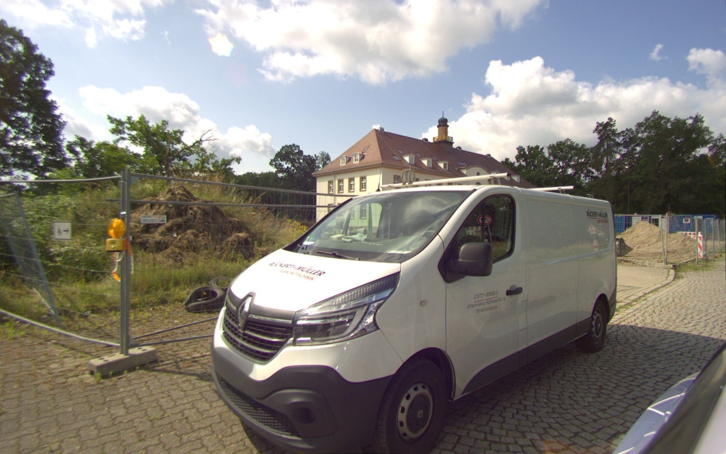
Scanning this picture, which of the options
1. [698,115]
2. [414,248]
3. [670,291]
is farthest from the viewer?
[698,115]

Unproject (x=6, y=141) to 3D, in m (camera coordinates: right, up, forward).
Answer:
(-36.56, 8.10, 39.05)

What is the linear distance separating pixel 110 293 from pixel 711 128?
100653 mm

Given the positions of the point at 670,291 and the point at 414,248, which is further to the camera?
the point at 670,291

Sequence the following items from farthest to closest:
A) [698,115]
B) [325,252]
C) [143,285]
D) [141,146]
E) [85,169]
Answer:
[698,115], [141,146], [85,169], [143,285], [325,252]

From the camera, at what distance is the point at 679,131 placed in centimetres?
6763

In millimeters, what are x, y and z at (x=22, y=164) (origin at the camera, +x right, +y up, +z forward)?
(-39561, 6576, 44237)

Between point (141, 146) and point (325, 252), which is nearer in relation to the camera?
point (325, 252)

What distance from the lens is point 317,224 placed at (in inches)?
159

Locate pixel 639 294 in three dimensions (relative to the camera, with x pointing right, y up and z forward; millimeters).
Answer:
(6517, -1607, 8703)

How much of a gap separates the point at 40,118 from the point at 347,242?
5249 centimetres

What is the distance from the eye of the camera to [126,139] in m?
57.2

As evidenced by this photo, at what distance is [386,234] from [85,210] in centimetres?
885

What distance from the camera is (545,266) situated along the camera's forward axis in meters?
3.62

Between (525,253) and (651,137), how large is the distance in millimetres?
90574

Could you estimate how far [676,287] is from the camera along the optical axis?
31.7 ft

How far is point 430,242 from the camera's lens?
2.70m

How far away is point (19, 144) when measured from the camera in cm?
3995

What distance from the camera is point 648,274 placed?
11.9 meters

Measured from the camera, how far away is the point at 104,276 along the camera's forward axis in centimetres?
772

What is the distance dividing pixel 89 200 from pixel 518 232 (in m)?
11.4

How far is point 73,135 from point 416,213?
52484 mm

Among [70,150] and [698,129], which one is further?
[698,129]
